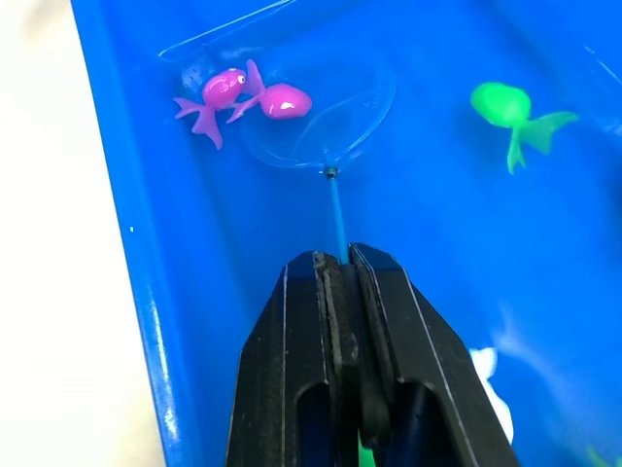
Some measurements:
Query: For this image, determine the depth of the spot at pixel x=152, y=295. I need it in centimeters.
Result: 9.9 centimeters
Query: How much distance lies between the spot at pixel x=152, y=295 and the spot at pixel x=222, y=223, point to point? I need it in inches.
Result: 2.2 inches
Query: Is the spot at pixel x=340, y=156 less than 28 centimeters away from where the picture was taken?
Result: Yes
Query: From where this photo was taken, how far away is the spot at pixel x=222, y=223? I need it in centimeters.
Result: 15.2 centimeters
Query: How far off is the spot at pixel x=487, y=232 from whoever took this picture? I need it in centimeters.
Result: 14.7 centimeters
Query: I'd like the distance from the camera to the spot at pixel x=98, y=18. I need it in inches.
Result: 5.5 inches
